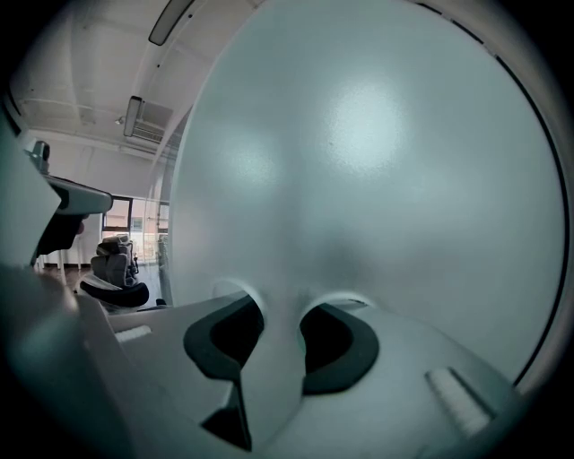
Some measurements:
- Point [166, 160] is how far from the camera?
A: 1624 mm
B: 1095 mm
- B
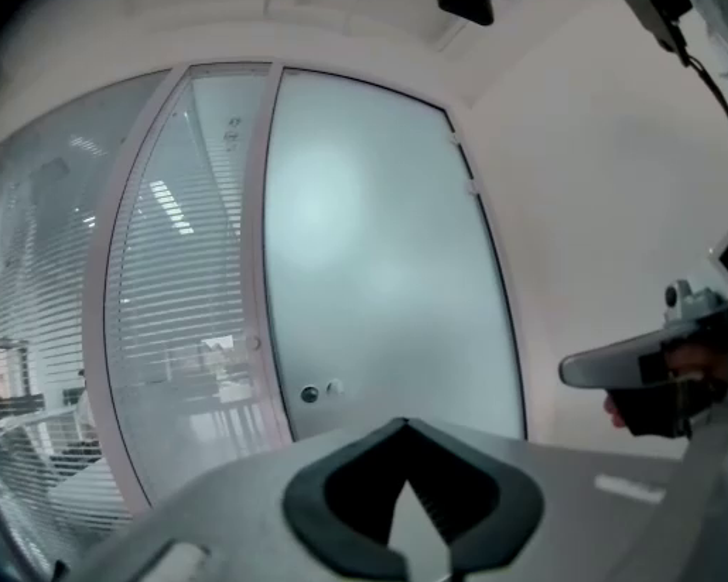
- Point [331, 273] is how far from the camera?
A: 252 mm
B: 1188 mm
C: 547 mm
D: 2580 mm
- C
